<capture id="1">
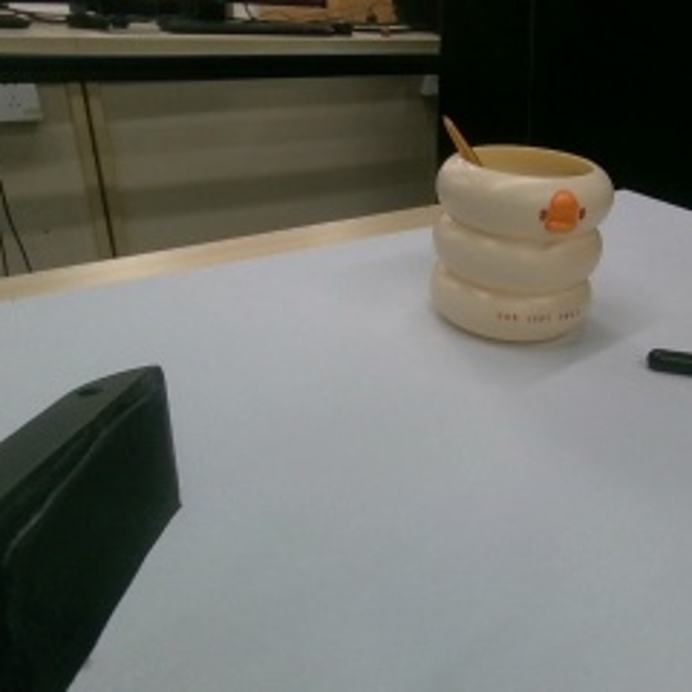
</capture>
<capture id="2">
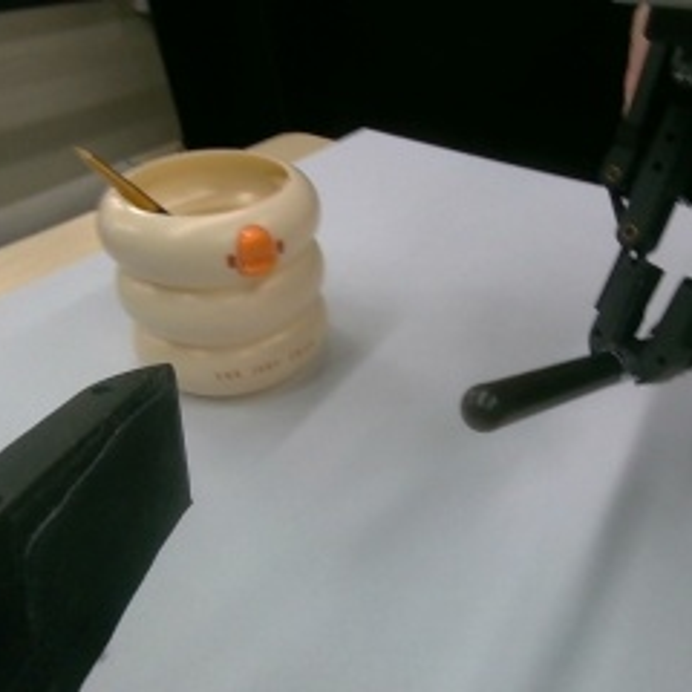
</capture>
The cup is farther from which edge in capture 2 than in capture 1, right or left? right
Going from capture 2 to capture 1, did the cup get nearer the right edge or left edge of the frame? right edge
